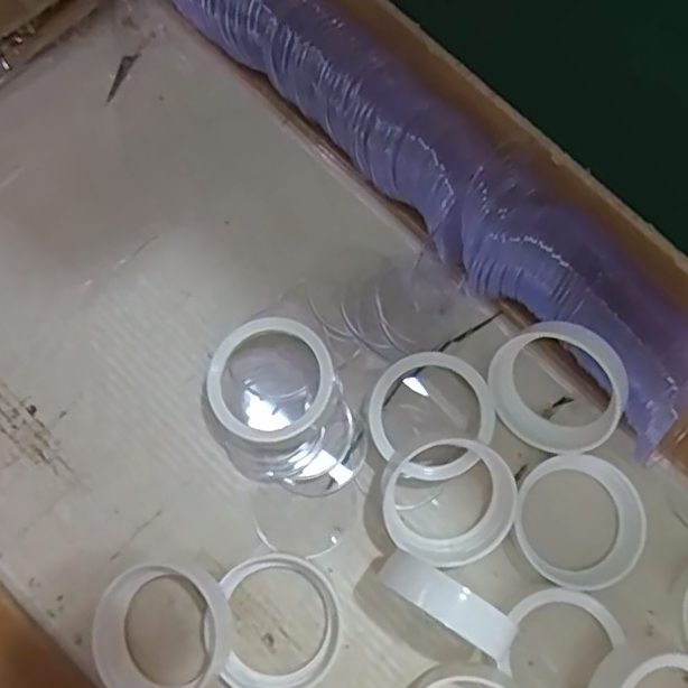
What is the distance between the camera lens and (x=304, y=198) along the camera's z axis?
0.320 m

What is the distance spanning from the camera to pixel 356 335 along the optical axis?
0.300 m

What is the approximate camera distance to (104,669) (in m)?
0.259

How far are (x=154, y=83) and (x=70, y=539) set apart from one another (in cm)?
21.7

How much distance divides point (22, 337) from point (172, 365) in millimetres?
66

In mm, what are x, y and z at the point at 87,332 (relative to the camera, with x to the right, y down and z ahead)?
(-113, -5, 297)

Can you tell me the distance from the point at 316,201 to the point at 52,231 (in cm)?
12.3

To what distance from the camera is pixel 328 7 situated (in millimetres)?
295

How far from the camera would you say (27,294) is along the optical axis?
30.0 cm

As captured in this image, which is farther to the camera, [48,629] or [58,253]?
[58,253]

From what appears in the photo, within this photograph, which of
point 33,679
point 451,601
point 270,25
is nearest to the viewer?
point 451,601

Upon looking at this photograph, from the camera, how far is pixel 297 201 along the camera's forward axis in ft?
1.049

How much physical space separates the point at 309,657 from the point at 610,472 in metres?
0.144

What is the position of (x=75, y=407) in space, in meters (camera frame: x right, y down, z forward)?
(-0.116, 0.027, 0.292)

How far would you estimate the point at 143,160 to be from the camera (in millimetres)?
323

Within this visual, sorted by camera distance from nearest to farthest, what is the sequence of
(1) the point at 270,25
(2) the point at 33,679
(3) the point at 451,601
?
(3) the point at 451,601
(2) the point at 33,679
(1) the point at 270,25

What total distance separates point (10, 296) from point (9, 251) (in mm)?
22

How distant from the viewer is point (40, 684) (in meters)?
0.270

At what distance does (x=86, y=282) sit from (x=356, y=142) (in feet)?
0.446

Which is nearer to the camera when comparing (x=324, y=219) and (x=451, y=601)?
(x=451, y=601)

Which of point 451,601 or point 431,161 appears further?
point 431,161

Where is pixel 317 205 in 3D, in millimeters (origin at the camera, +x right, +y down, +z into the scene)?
(-12, -66, 320)

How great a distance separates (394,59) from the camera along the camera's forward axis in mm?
287
